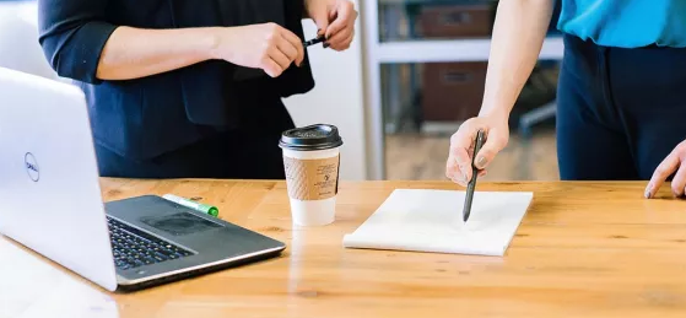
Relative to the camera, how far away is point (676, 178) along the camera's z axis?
1.39 meters

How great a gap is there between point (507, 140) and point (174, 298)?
0.61 m

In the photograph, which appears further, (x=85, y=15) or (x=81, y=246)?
(x=85, y=15)

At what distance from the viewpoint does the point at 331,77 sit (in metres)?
3.27

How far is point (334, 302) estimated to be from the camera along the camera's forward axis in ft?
3.53

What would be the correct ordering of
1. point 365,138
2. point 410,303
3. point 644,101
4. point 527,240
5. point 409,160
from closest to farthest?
point 410,303, point 527,240, point 644,101, point 365,138, point 409,160

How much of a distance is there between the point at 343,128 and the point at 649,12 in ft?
6.30

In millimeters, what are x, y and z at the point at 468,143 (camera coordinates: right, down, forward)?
(186, -24, 1419)

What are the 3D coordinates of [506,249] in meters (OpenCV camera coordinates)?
(0.21, 0.12, 1.22)

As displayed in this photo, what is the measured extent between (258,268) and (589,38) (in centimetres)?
71

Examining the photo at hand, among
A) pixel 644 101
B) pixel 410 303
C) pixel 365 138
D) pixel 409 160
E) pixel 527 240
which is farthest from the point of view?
pixel 409 160

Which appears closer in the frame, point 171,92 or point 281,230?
point 281,230

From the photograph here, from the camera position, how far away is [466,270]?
1155mm

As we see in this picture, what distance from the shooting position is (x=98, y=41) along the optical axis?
5.13ft

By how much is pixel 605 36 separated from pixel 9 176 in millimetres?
923

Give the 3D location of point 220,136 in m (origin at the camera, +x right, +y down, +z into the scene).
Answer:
(-0.23, -0.04, 1.77)

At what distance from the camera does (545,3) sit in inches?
64.9

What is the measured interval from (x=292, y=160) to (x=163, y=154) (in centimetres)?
43

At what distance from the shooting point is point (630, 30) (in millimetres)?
1489

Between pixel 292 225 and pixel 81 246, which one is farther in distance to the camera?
pixel 292 225

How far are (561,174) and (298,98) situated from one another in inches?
66.0

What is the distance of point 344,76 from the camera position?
129 inches

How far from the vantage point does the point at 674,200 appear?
4.59 ft
